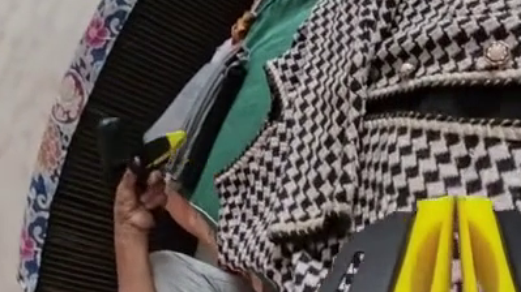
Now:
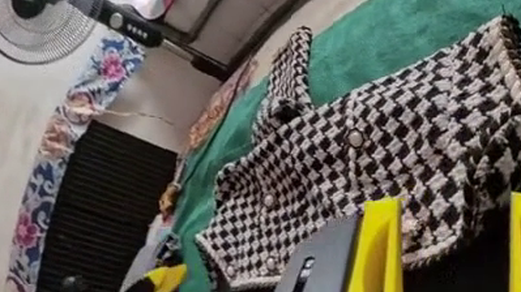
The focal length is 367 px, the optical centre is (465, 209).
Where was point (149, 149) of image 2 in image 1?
out of view
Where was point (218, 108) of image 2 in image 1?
out of view
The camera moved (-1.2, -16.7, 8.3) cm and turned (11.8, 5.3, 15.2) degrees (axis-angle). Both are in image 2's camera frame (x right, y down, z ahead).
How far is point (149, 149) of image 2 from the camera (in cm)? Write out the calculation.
In image 1: out of view, so can't triangulate
Depth: about 120.0 cm
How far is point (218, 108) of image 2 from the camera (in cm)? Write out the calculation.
In image 1: out of view, so can't triangulate
Depth: about 103.0 cm
